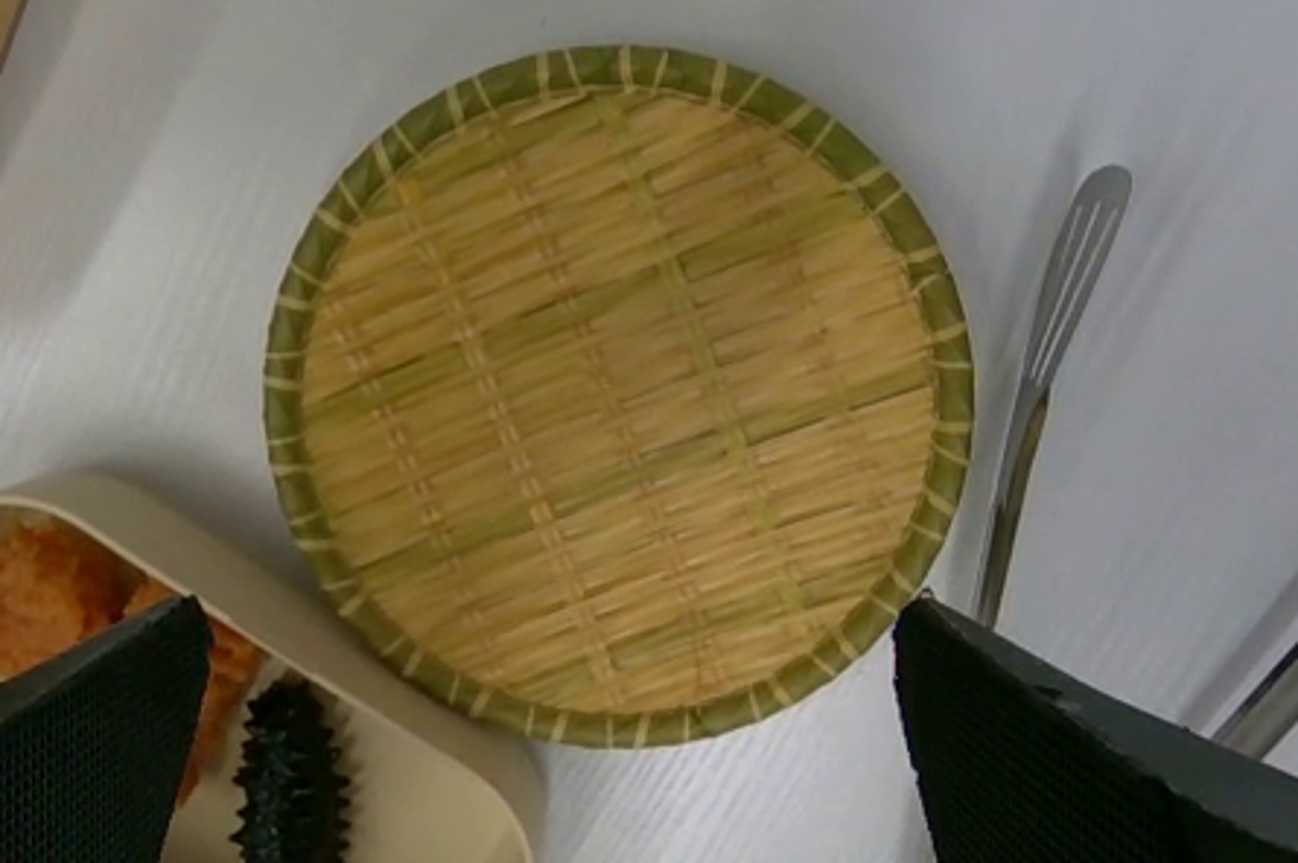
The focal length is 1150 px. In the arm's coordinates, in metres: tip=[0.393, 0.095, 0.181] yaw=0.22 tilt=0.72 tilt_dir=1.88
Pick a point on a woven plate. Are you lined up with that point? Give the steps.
Woven plate: pixel (619, 374)
Spot straight below the gripper: (595, 441)
Offset right in the picture ~ 0.006 m
Offset up in the picture ~ 0.017 m
Picture right, in the arm's axes = (cos(yaw), sin(yaw)) = (cos(0.22), sin(0.22)) = (0.976, 0.218)
Picture up, in the arm's axes = (-sin(yaw), cos(yaw)) = (-0.218, 0.976)
Move = offset right * picture right + offset up * picture up = 0.006 * (0.976, 0.218) + 0.017 * (-0.218, 0.976) = (0.002, 0.018) m
Goal = tip + move = (0.393, 0.095) + (0.002, 0.018) = (0.395, 0.113) m
Distance to move = sqrt(0.002**2 + 0.018**2) = 0.018 m
Lined up (within 0.02 m)? 0.018 < 0.02, so yes
